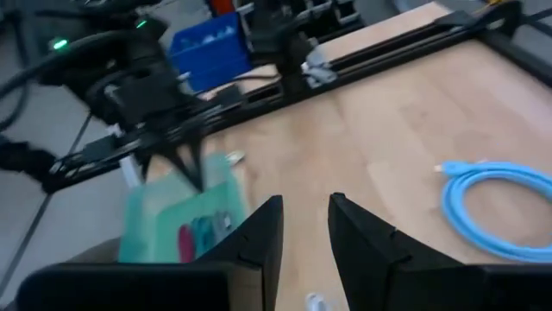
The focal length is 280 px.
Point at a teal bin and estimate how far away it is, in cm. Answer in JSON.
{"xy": [167, 206], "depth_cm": 51.4}
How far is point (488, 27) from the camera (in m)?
0.520
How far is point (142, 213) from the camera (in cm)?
48.9
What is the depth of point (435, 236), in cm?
34.0
